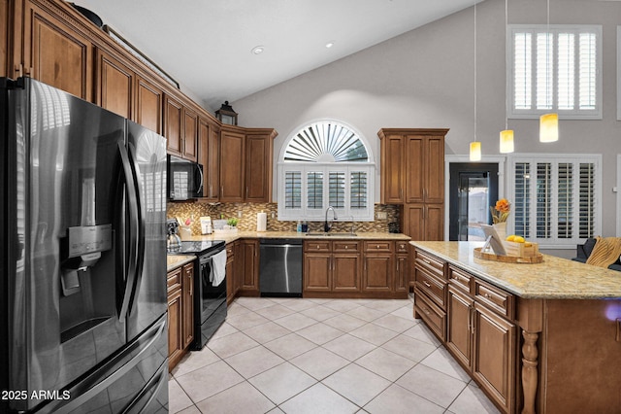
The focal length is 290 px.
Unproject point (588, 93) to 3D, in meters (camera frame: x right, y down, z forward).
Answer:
(4.87, -1.98, 5.08)

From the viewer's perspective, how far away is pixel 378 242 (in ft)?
14.4

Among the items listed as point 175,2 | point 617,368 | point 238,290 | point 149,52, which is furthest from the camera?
point 238,290

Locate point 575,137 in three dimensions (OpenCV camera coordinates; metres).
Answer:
(4.64, -1.21, 5.07)

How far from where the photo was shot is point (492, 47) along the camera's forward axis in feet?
16.6

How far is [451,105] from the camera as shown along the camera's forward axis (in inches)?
199

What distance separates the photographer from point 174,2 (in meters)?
2.61

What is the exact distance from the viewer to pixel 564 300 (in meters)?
1.71

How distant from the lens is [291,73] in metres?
4.92

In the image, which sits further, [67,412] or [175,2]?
[175,2]

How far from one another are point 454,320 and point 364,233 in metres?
2.42

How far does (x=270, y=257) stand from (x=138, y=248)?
3050 millimetres

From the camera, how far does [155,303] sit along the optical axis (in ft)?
5.49

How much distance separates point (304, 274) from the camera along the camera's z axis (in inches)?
173

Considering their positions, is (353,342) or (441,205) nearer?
(353,342)

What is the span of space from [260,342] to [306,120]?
3620mm

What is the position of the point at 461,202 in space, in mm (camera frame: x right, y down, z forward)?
(2589, -75, 4973)

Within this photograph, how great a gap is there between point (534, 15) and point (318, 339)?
6.44 m

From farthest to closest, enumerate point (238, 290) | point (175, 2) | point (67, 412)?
point (238, 290) → point (175, 2) → point (67, 412)

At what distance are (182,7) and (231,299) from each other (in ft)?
11.4

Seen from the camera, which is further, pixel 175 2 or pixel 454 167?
pixel 454 167

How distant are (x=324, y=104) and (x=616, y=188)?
5.27 meters

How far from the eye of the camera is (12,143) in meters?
0.91
